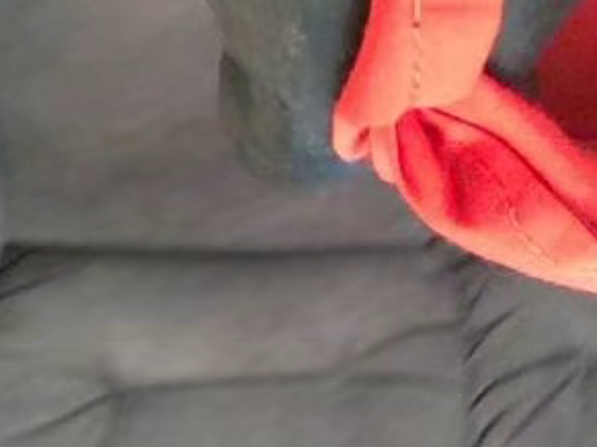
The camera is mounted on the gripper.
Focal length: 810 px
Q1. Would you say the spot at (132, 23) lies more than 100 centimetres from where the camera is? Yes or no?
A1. no

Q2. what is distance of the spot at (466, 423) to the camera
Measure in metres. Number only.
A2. 0.881

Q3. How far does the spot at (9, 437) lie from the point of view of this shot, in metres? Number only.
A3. 0.706

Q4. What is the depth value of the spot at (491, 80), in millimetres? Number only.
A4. 62

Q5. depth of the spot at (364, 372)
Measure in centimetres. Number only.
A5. 84.9

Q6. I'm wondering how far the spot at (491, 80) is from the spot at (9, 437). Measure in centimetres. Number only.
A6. 71.9

